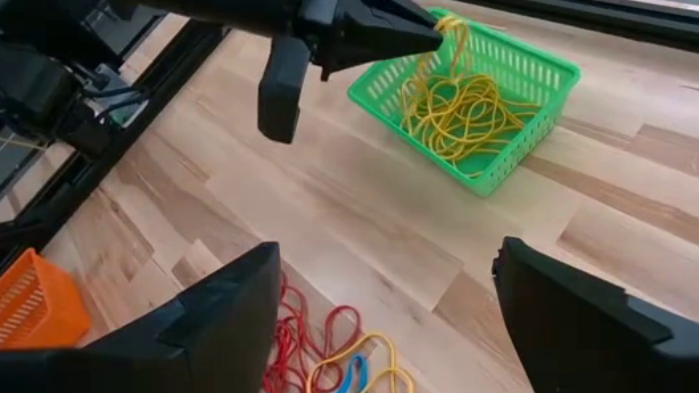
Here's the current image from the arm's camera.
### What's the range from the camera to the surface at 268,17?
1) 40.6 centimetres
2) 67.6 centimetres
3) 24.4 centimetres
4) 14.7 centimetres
3

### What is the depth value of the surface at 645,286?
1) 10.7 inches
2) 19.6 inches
1

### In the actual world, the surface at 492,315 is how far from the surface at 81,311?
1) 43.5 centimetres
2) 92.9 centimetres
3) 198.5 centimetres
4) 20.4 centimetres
1

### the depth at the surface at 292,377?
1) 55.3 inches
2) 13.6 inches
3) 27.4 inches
2

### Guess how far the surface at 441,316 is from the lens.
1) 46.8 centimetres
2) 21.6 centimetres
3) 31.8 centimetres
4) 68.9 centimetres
3

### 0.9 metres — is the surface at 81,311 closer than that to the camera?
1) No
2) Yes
2

